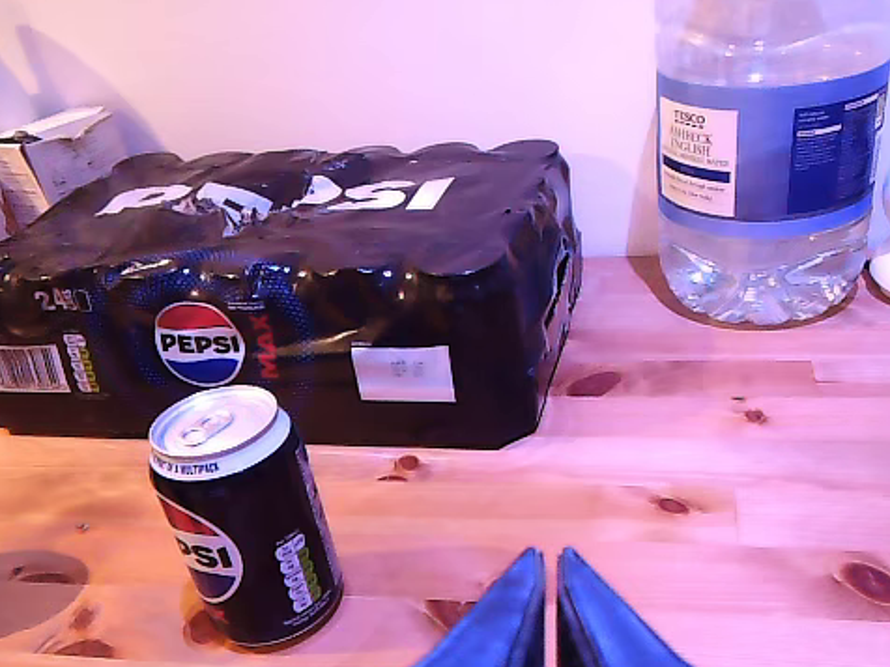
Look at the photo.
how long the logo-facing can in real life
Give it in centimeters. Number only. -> 12.5
